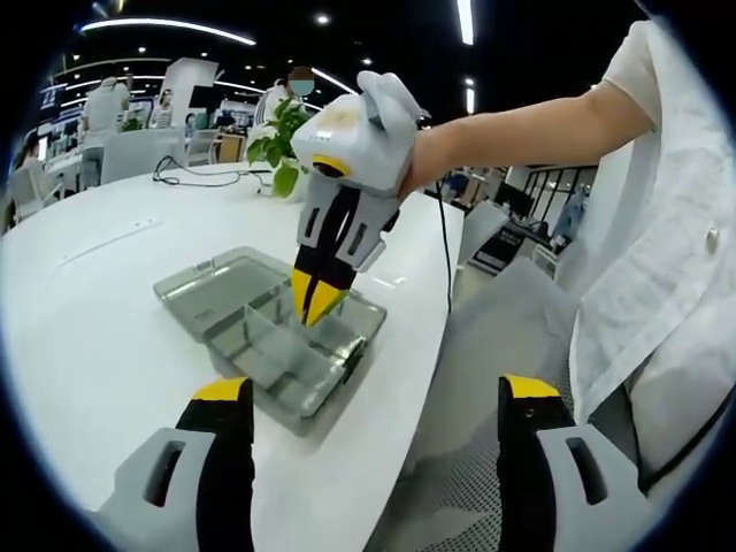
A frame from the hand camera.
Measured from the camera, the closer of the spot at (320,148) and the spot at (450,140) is the spot at (320,148).
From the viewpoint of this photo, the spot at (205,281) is 24.9 centimeters away.
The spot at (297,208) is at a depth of 63.8 centimeters.
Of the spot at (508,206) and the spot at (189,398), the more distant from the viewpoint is the spot at (508,206).
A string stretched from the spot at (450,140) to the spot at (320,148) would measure 13.4 centimeters.
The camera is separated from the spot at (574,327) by 16.5 centimeters.
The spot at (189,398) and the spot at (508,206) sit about 365.7 centimeters from each other.
